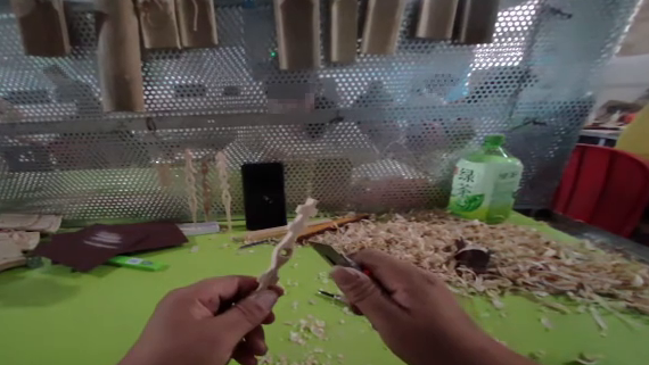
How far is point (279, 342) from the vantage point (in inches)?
14.05

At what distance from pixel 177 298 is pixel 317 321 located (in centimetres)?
23.2

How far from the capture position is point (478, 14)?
0.69 metres

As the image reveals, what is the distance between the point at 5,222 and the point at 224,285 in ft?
2.22

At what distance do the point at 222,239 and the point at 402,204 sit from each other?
420mm

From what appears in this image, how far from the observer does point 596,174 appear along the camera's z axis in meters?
1.62

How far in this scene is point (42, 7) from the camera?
0.49m

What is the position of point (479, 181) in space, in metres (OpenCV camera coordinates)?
(0.266, 0.002, 0.721)

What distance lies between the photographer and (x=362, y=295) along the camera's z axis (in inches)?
9.66

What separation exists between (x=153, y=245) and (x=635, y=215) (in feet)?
5.50

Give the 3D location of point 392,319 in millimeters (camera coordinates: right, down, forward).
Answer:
(43, 116, 233)

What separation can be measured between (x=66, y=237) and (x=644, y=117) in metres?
2.13

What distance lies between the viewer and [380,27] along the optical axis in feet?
2.12

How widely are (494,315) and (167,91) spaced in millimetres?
5965

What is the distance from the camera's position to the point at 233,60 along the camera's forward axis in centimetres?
453.1

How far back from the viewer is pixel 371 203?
84.3 cm

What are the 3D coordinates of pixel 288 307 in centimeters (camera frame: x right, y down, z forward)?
(-4.3, 20.3, 42.5)

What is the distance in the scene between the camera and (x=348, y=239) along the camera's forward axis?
0.62 m
